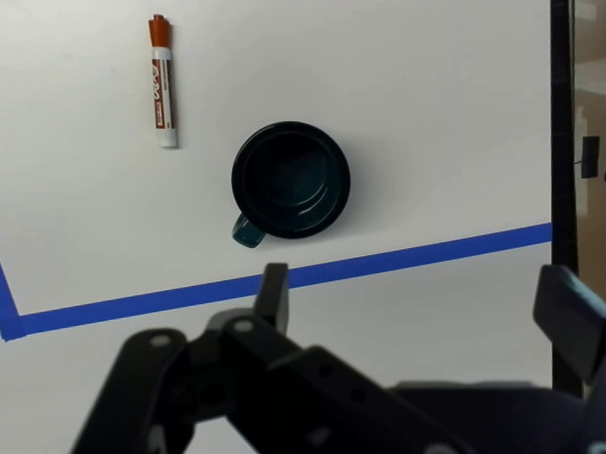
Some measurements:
| camera range to the white table @ <453, 127> | 48.9 cm |
| the red-brown cap @ <160, 31> distance from viewpoint | 43.4 cm |
| depth reading for the Expo marker @ <163, 89> | 44.6 cm |
| measured depth of the spot at <302, 156> | 47.5 cm |
| the dark green mug @ <290, 180> vs the spot at <387, 386> nearer camera | the dark green mug @ <290, 180> |
| less depth (the spot at <327, 200> vs the spot at <30, 340>) | the spot at <327, 200> |
